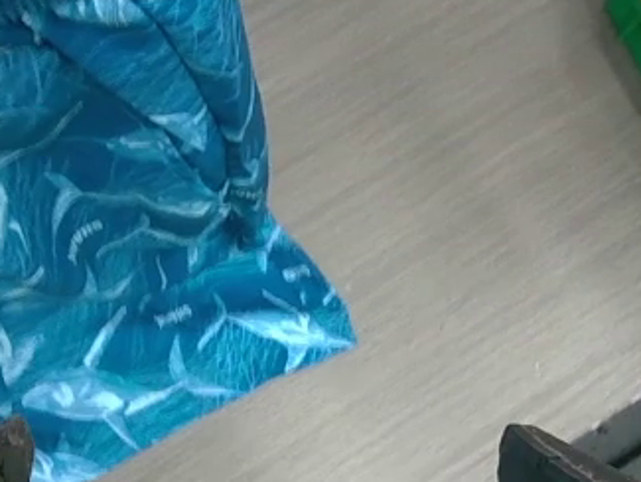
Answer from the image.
pixel column 245, row 407 to pixel column 219, row 372 straight line (mm): 33
pixel column 245, row 407 z distance from camera (mm): 521
pixel column 636, row 216 depth (mm): 582
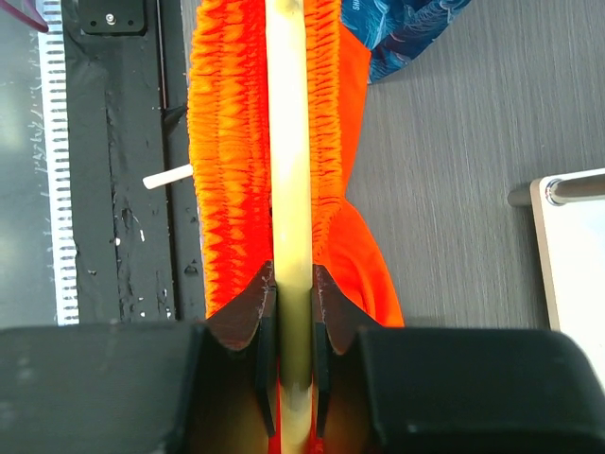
pixel column 258, row 212 to pixel column 127, row 72 straight line (mm): 369
pixel column 114, row 17 z distance from camera (mm): 414
pixel column 147, row 195 depth (mm): 421
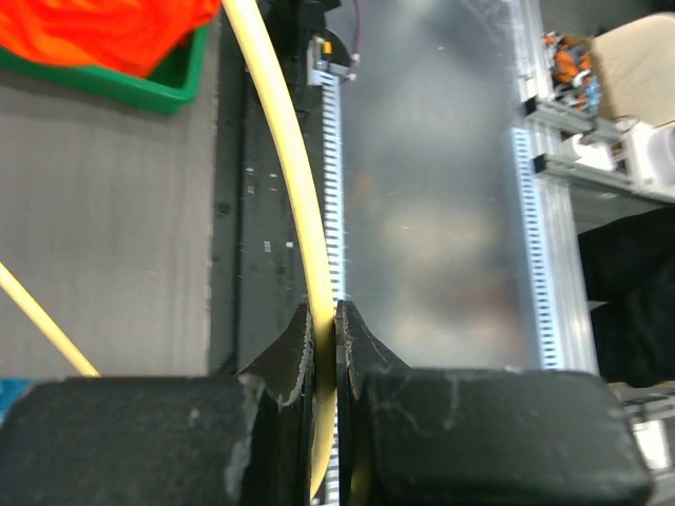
pixel column 108, row 387 to pixel column 341, row 130 straight line (mm): 558
pixel column 98, row 199 z distance from camera (mm): 411
pixel column 528, row 18 depth (mm): 838
